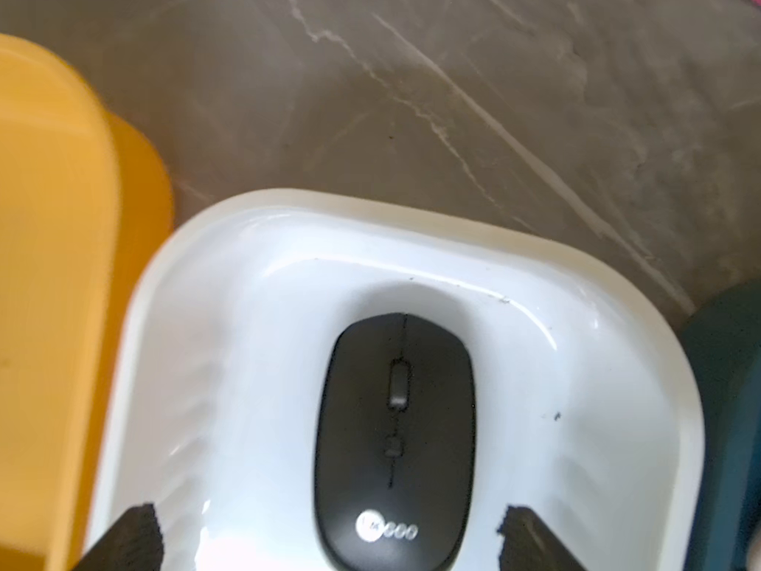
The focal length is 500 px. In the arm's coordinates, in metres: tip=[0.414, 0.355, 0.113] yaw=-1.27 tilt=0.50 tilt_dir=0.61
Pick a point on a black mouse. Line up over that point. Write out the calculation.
Black mouse: pixel (394, 458)
Where the gripper would land: (348, 415)
Gap right in the image ~ 0.014 m
Gap up in the image ~ -0.011 m
Image right, in the arm's axes = (cos(yaw), sin(yaw)) = (cos(-1.27), sin(-1.27)) = (0.296, -0.955)
Image up, in the arm's axes = (-sin(yaw), cos(yaw)) = (0.955, 0.296)
Move = gap right * image right + gap up * image up = 0.014 * (0.296, -0.955) + (-0.011) * (0.955, 0.296) = (-0.006, -0.017) m
Target = tip + move = (0.414, 0.355) + (-0.006, -0.017) = (0.408, 0.338) m
Length of the move = sqrt((-0.006)**2 + (-0.017)**2) = 0.018 m
Lined up already (within 0.02 m)? 0.018 < 0.02, so yes
